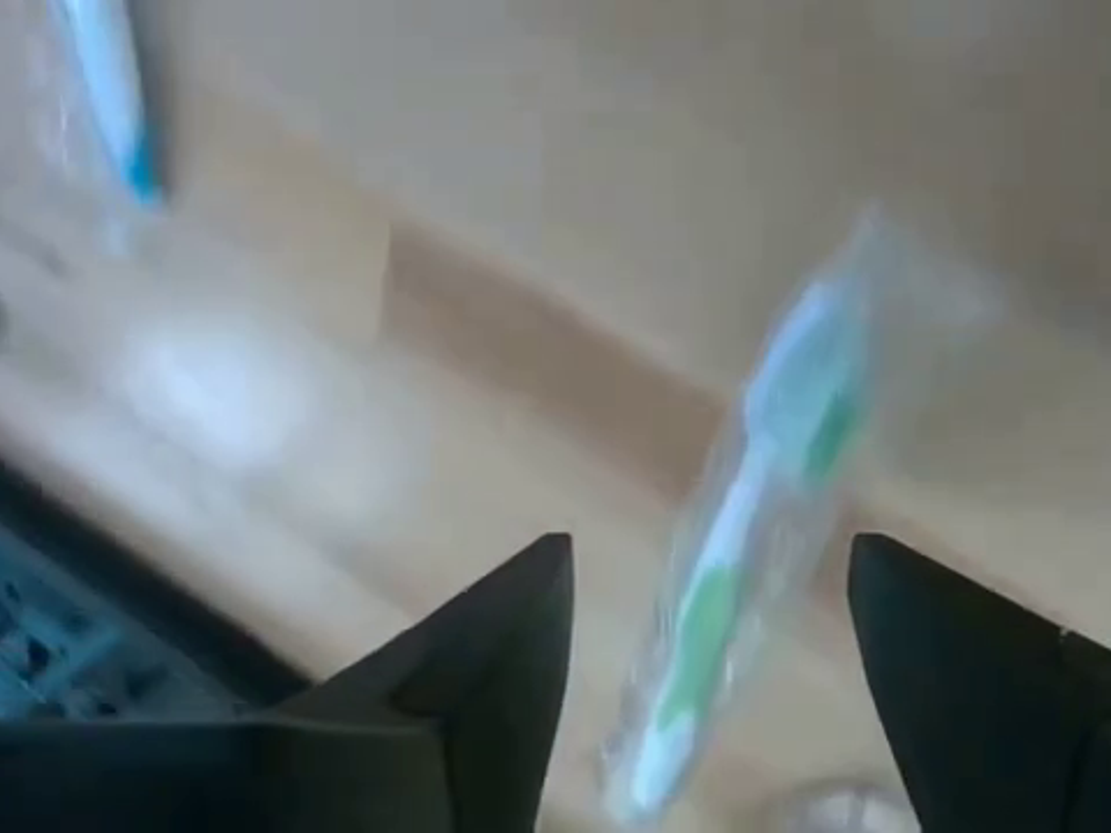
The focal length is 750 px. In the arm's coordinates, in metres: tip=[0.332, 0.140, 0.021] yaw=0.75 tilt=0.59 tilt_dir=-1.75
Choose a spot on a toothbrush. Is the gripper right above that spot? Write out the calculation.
Toothbrush: at (114, 96)
Spot straight below the gripper: (797, 439)
Offset right in the image ≈ -0.144 m
Offset up in the image ≈ 0.042 m
Image right, in the arm's axes = (cos(yaw), sin(yaw)) = (cos(0.75), sin(0.75)) = (0.732, 0.682)
Image up, in the arm's axes = (-sin(yaw), cos(yaw)) = (-0.682, 0.732)
Move = offset right × image right + offset up × image up = -0.144 × (0.732, 0.682) + 0.042 × (-0.682, 0.732) = (-0.134, -0.067) m
Goal = tip + move = (0.332, 0.140) + (-0.134, -0.067) = (0.198, 0.073) m
Length of the move = √((-0.134)² + (-0.067)²) = 0.150 m
Lined up (within 0.02 m)? 0.150 ≥ 0.02, so no
